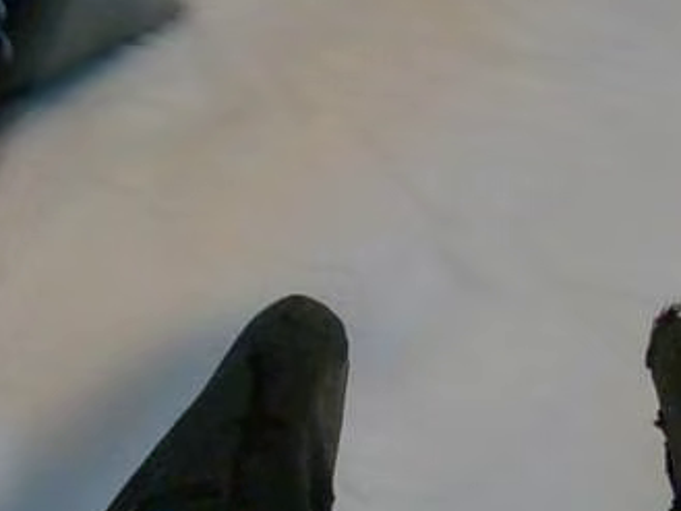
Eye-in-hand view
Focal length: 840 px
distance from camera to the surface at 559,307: 30.9 centimeters
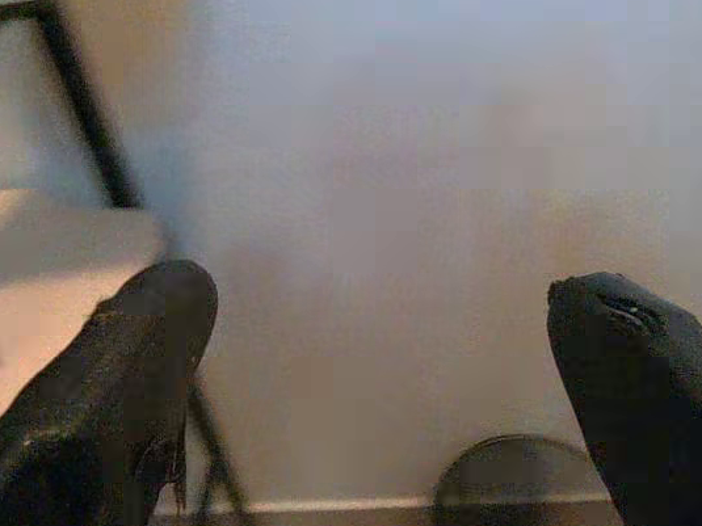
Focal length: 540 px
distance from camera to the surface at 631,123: 48.2 centimeters
